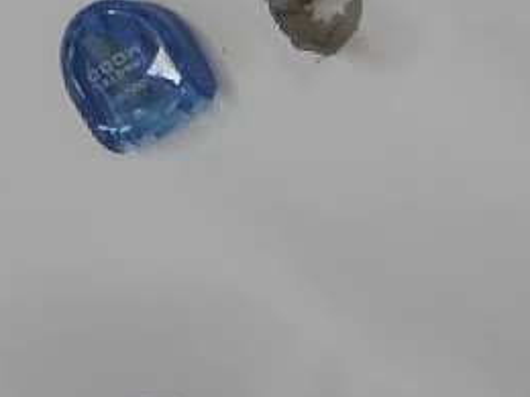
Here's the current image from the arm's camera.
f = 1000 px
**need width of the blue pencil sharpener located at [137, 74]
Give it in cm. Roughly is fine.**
about 4cm

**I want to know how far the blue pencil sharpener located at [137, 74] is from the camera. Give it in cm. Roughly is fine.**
about 28cm

